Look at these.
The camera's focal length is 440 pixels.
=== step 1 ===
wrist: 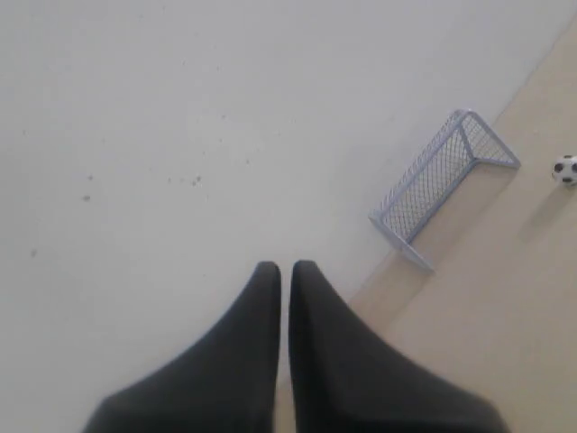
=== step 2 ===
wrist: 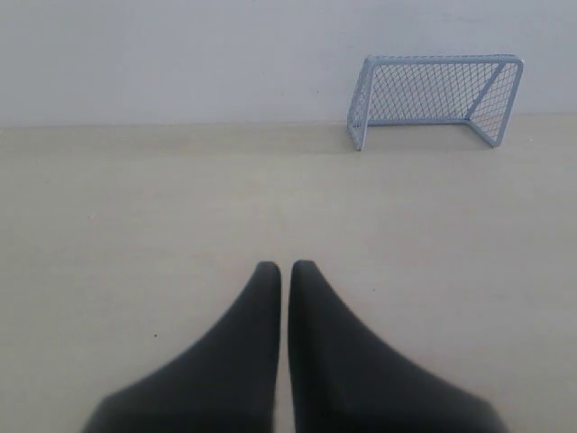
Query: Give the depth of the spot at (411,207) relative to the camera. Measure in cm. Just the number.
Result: 49.6
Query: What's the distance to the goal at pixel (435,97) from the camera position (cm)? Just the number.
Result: 67.0
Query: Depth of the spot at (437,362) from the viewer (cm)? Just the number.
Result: 32.4
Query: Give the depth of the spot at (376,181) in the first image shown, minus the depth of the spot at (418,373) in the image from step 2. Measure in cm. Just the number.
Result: 62.1
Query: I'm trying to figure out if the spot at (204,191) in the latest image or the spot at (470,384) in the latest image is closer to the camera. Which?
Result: spot at (470,384) in the latest image
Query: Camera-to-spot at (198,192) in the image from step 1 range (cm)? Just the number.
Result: 60.5
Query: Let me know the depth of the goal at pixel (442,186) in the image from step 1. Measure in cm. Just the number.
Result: 70.3
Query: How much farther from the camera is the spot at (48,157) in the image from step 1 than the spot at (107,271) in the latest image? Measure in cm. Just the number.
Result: 13.9
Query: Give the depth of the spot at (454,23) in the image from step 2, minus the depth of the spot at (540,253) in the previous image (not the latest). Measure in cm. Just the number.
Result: 12.4
